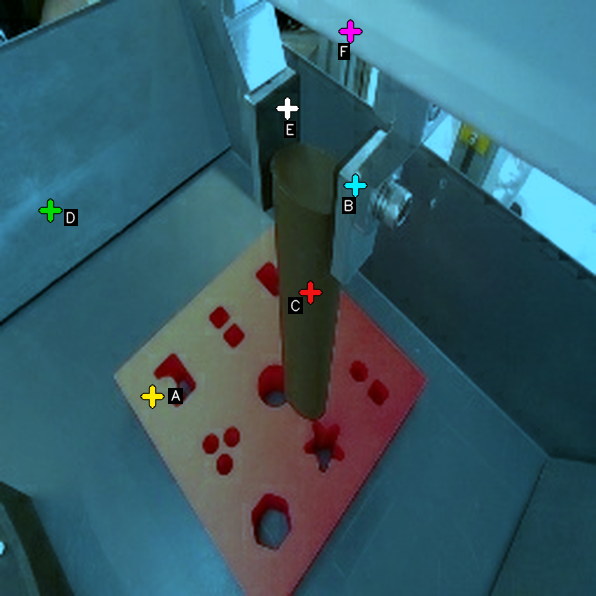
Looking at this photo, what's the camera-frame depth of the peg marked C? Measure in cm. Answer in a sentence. Along the camera's viewing axis, the peg marked C is 15.8 centimeters out.
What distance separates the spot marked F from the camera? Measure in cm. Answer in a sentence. The z-distance from the camera to the spot marked F is 7.8 centimeters.
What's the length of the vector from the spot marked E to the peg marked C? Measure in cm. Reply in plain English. Straight-line distance, the spot marked E to the peg marked C: 5.7 centimeters.
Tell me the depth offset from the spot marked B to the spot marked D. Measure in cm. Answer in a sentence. Subtracting the depth of the spot marked B from that of the spot marked D gives 35.8 centimeters.
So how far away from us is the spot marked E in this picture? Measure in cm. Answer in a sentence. From the lens, the spot marked E is about 13.9 centimeters away.
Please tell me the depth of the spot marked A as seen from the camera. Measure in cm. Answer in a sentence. The z-distance from the camera to the spot marked A is 35.8 centimeters.
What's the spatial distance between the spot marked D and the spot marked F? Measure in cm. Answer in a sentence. From the spot marked D to the spot marked F it is 50.8 centimeters.
